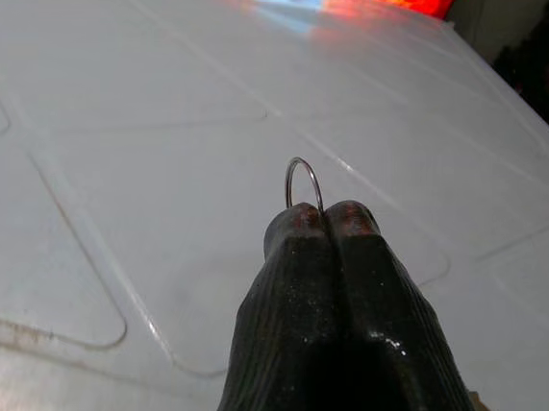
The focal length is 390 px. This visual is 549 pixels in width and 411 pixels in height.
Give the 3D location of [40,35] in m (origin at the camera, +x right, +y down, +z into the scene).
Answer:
(-0.125, -0.092, 0.211)

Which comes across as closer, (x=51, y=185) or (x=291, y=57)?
(x=51, y=185)

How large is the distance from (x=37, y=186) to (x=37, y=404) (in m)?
0.071

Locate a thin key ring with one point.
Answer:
(302, 180)

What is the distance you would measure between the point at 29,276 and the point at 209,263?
1.85 inches

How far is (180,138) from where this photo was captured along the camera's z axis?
0.552 ft

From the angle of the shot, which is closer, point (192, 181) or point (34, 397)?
point (34, 397)

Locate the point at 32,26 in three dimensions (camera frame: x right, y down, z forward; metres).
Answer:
(-0.133, -0.099, 0.216)

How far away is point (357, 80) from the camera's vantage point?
290mm

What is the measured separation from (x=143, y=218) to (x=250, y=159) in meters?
0.058

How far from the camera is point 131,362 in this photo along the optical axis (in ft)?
0.304

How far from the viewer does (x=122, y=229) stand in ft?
0.401

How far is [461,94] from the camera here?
1.108 feet

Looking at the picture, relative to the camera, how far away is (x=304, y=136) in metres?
0.199

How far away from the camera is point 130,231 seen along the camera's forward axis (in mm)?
122

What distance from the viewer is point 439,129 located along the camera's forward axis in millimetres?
258

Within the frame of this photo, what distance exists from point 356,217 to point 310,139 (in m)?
0.119
